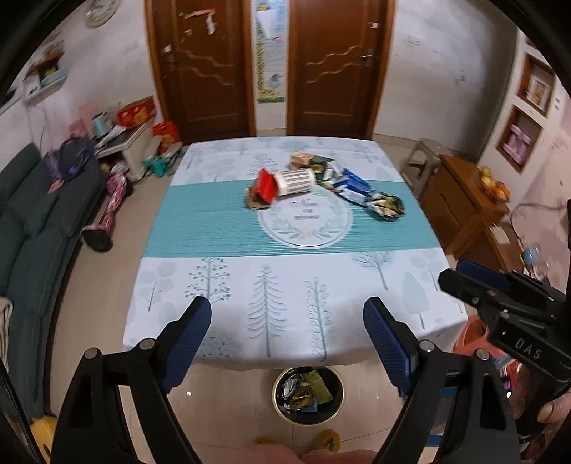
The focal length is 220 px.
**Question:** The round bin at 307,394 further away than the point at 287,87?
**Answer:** Nope.

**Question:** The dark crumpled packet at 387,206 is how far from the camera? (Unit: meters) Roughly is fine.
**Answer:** Approx. 0.42 meters.

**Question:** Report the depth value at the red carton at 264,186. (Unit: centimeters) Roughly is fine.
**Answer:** Approx. 46 centimeters.

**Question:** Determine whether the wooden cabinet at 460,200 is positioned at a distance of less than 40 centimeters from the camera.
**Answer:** Nope.

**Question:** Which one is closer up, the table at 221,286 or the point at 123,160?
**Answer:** The table at 221,286.

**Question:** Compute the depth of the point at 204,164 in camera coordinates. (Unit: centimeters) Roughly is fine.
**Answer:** Approx. 59 centimeters.

